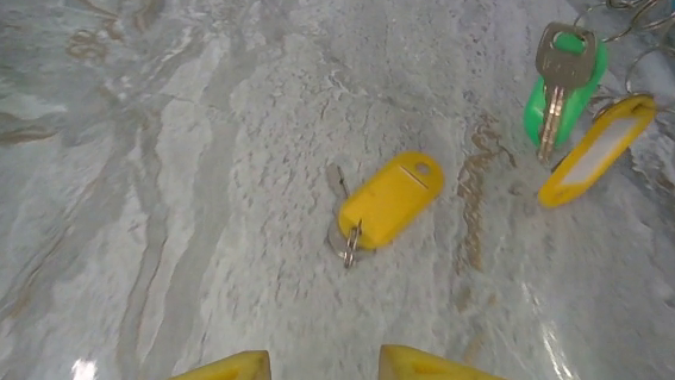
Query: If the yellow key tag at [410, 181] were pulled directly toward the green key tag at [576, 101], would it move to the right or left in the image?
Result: Right
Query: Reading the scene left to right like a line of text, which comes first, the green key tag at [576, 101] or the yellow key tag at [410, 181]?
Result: The yellow key tag
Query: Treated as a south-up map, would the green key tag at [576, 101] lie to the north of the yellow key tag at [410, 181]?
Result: No
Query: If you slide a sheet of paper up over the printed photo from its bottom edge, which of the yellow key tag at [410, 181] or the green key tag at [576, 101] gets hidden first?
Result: The yellow key tag
